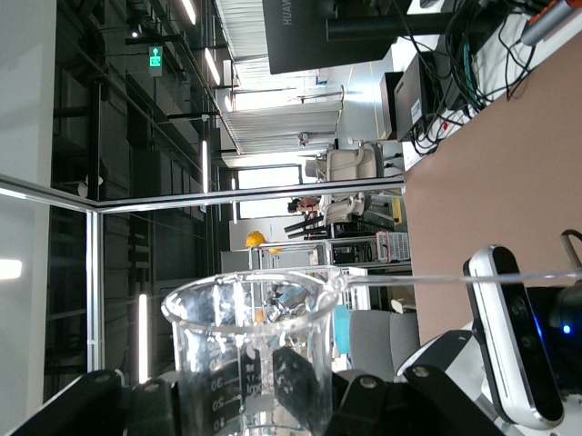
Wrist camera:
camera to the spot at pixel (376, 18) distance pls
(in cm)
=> It's about 68.0 cm away.
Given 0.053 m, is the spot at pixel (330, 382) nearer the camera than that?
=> No
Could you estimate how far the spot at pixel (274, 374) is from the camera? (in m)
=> The depth is 0.098 m.
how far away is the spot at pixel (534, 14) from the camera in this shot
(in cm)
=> It's 53.5 cm away.
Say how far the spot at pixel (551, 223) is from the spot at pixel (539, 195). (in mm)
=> Straight line: 53 mm.
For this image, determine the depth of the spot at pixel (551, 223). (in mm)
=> I'd say 563 mm.
